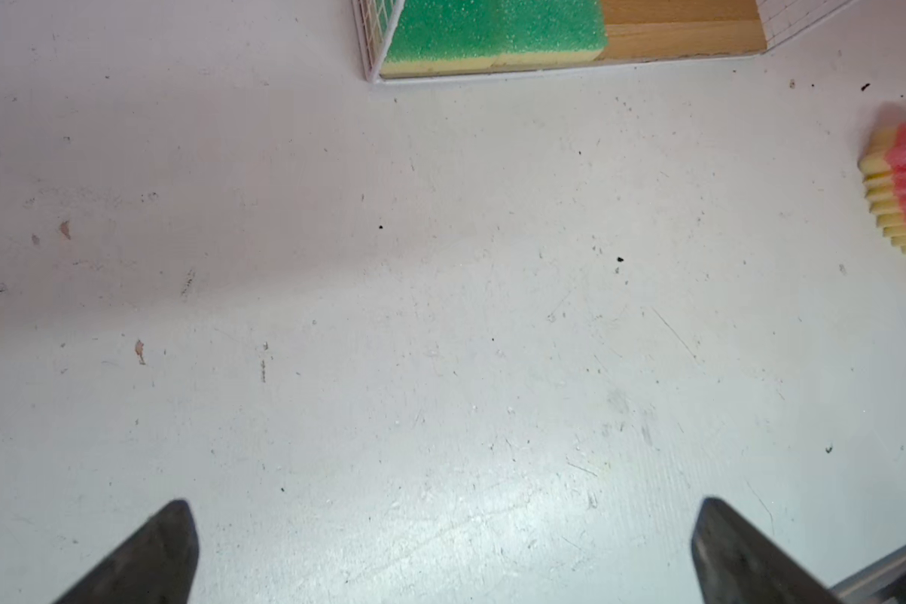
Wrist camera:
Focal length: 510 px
| TCP correction for the rectangular sponge at x=501, y=5 | Right by 34mm, up by 72mm |
| remaining stroke from fingertips to the rectangular sponge at x=501, y=5 | 247mm |
